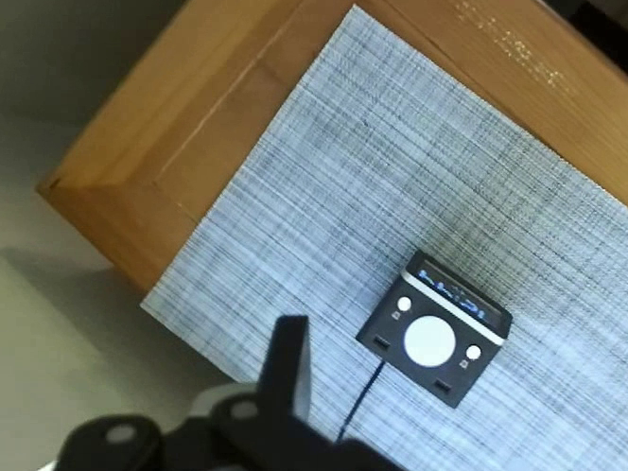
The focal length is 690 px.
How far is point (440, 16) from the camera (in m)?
0.580
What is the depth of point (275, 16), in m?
0.608
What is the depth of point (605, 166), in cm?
56.7
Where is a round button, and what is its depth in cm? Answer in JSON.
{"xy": [427, 335], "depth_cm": 53.1}
